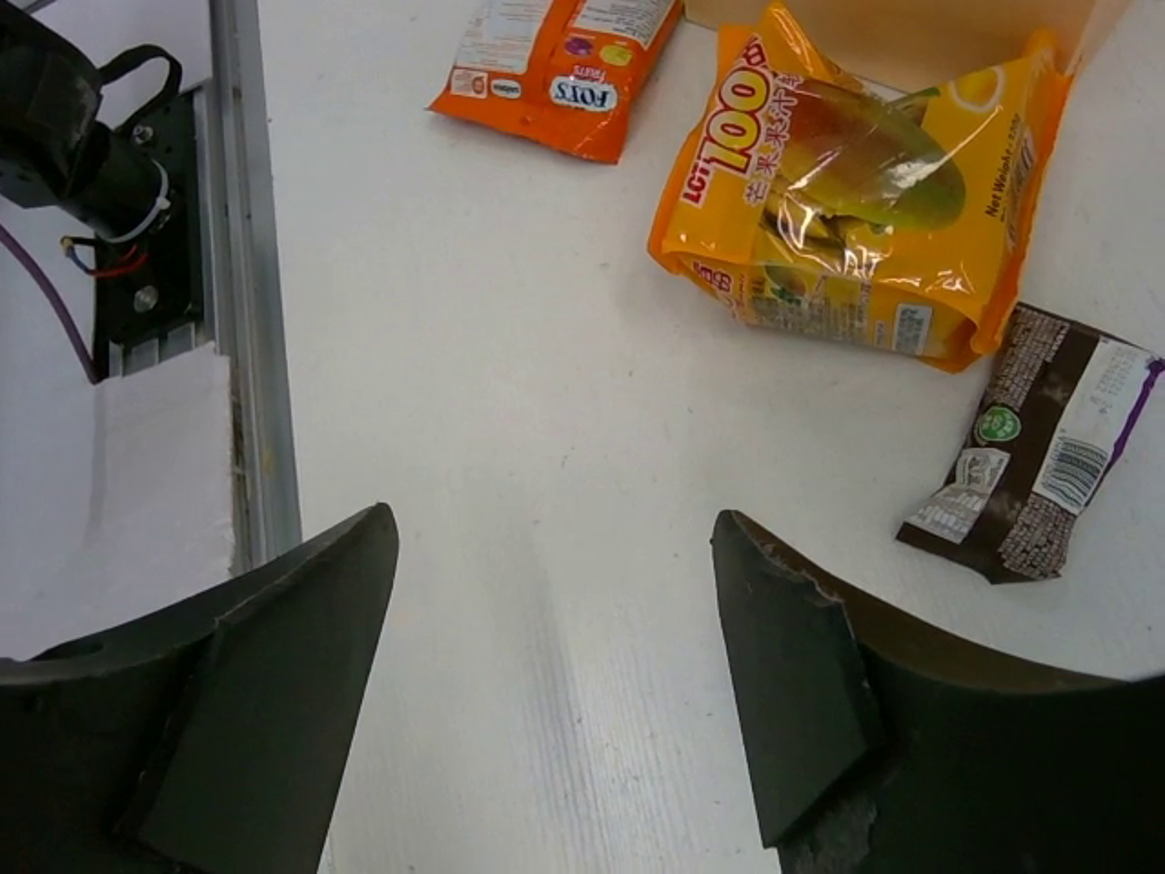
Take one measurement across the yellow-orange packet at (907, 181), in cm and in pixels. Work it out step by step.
Physical size ≈ 13.9 cm
Edges: (696, 129), (1033, 212)
Size in pixels = sqrt((1033 - 696)^2 + (212 - 129)^2) = 347 px
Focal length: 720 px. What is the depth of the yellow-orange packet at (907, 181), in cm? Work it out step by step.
Depth = focal length * physical size / size in pixels = 720 * 13.9 / 347 = 28.8 cm
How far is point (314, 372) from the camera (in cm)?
42.8
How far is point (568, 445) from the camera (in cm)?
36.5
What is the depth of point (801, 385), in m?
0.340
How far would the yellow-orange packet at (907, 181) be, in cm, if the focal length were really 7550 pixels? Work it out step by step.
Depth = focal length * physical size / size in pixels = 7550 * 13.9 / 347 = 302.4 cm
